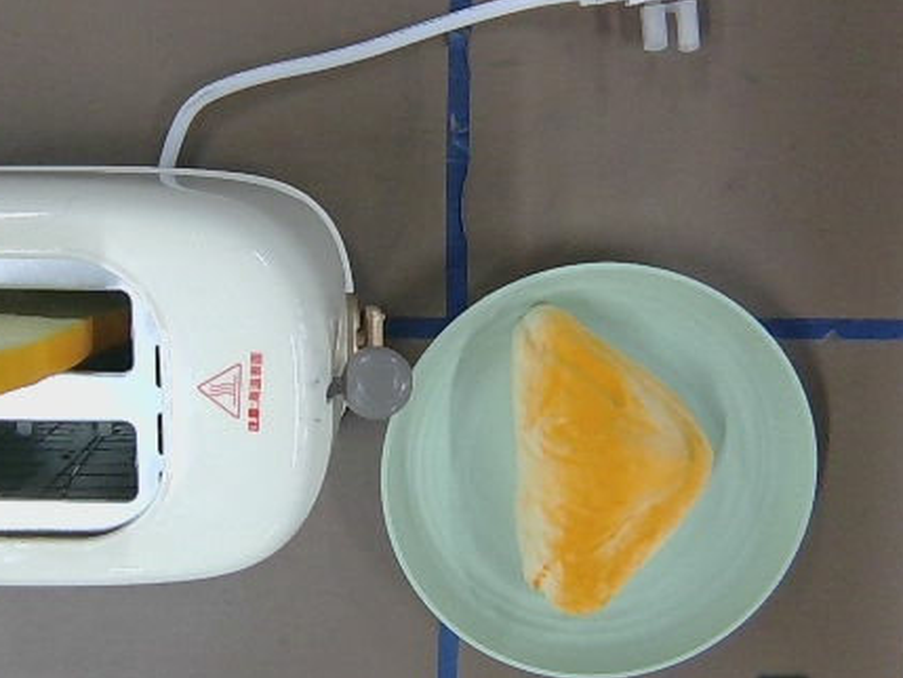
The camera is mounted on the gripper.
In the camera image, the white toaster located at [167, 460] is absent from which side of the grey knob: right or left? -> right
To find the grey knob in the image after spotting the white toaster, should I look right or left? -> right
